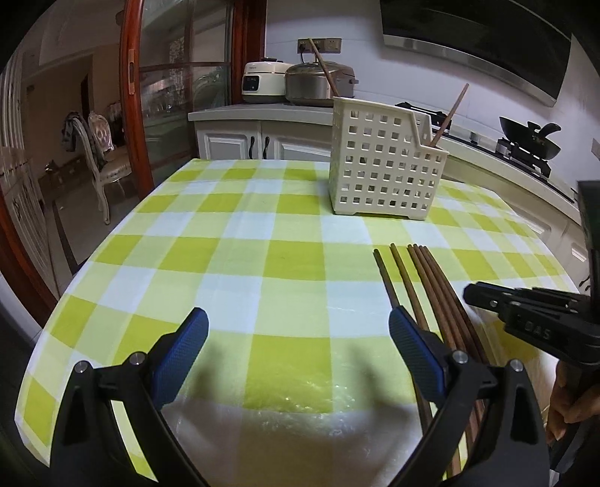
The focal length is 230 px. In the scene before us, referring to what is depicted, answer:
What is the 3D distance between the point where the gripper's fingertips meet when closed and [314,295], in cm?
6.3

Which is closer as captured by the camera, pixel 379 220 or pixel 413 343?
pixel 413 343

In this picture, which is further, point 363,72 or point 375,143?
point 363,72

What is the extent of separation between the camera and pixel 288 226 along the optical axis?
271 mm

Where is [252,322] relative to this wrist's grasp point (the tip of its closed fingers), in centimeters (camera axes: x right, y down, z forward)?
(-3.5, 2.3, 3.7)

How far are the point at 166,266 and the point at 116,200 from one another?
101.32 inches

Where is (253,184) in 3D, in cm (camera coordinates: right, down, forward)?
(-7.5, -10.2, 36.6)

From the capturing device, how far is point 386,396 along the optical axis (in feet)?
0.40

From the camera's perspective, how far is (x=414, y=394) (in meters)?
0.12

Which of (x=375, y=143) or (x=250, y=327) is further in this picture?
(x=375, y=143)

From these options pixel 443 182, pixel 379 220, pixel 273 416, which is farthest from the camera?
pixel 443 182

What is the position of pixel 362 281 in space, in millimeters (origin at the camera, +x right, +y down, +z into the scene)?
(58, 32, 206)

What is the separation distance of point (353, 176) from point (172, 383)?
0.859 ft

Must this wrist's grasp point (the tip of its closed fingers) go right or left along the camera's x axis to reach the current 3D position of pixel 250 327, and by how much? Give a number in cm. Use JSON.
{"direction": "left", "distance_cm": 3.6}

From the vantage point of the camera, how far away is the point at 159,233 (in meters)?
0.25

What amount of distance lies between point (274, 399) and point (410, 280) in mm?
164

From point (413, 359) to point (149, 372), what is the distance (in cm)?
10.7

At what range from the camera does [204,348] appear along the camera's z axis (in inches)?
5.76

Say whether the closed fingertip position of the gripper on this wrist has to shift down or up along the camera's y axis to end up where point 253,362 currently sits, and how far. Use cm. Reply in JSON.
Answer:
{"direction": "down", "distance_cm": 4.4}

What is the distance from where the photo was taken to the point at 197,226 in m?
0.27

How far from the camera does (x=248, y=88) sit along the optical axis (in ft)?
2.96

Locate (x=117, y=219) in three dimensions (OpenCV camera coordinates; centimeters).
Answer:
(-164.9, -24.6, 162.2)

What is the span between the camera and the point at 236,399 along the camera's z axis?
0.12 m

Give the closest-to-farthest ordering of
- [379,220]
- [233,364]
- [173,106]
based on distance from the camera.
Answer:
1. [233,364]
2. [379,220]
3. [173,106]

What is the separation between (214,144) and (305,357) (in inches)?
38.44

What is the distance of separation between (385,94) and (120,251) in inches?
48.04

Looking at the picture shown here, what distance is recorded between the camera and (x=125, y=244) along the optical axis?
0.767 feet
